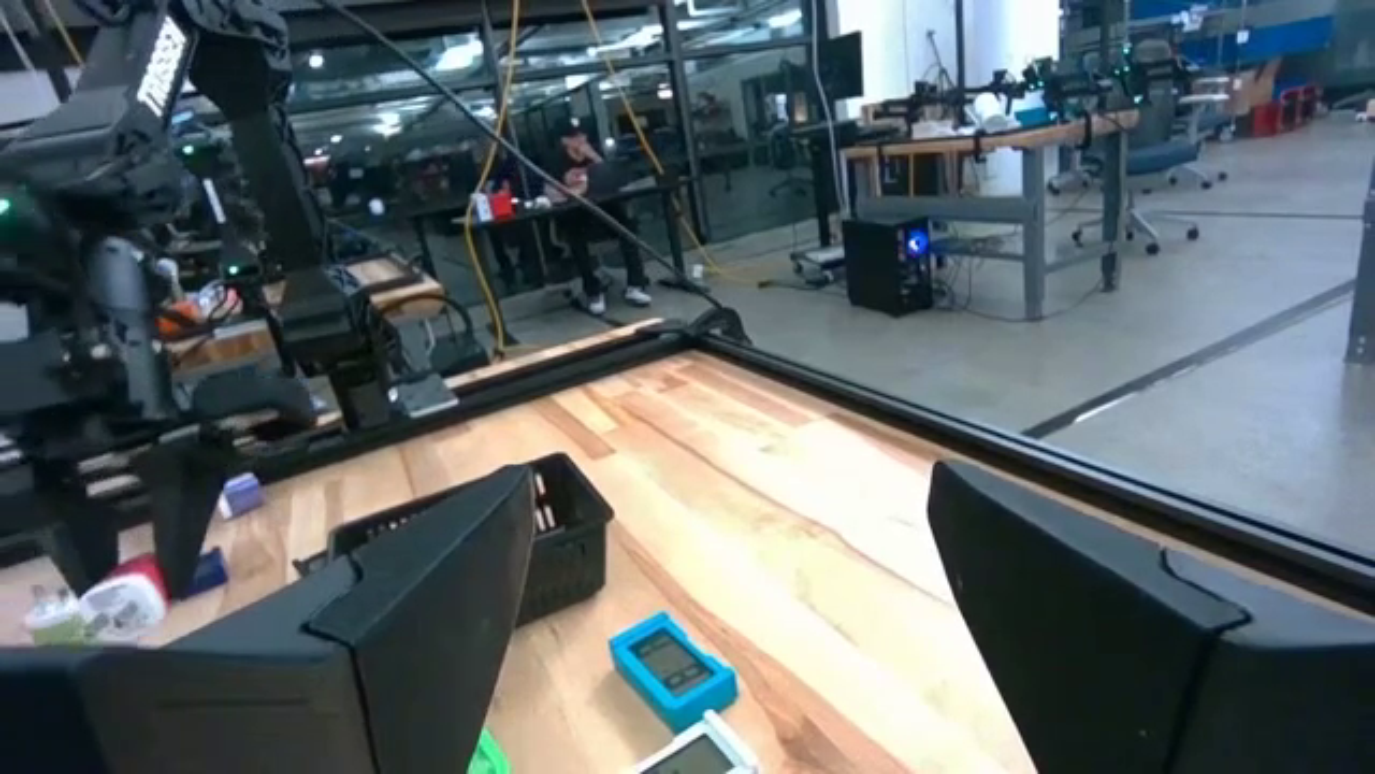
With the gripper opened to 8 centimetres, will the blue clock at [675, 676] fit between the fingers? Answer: yes
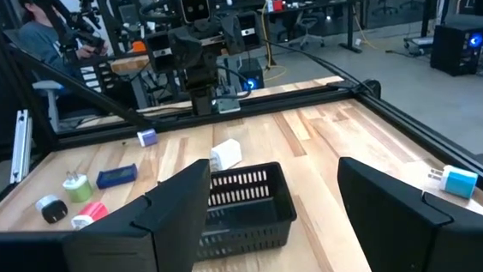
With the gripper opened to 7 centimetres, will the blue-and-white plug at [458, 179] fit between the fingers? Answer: yes
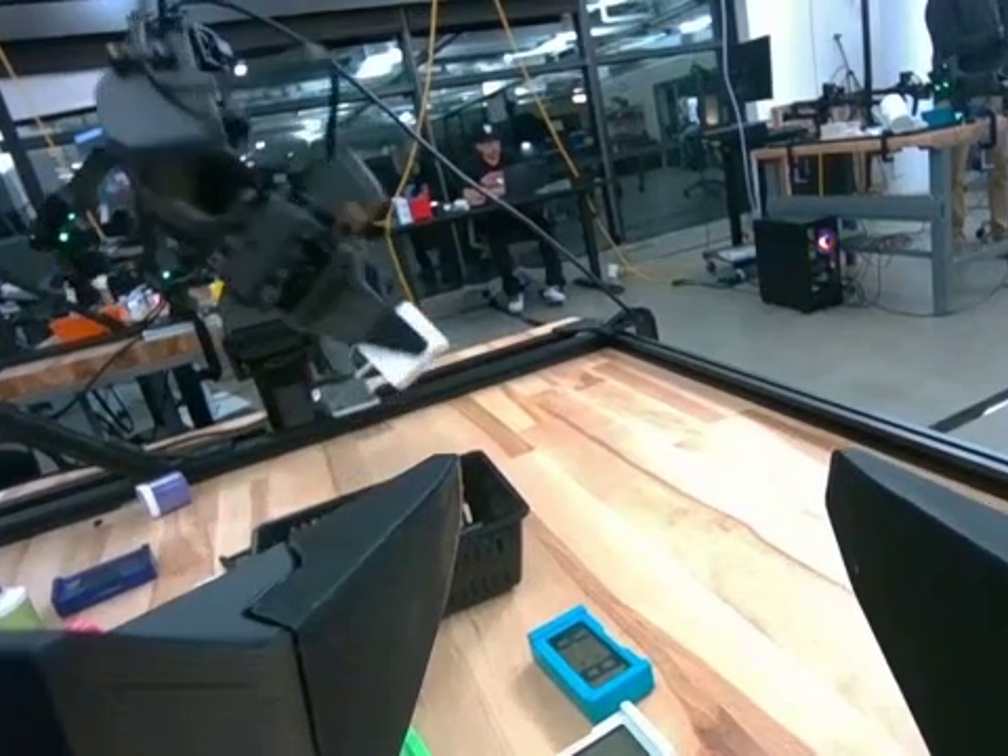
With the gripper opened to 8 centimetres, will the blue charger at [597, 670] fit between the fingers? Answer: yes
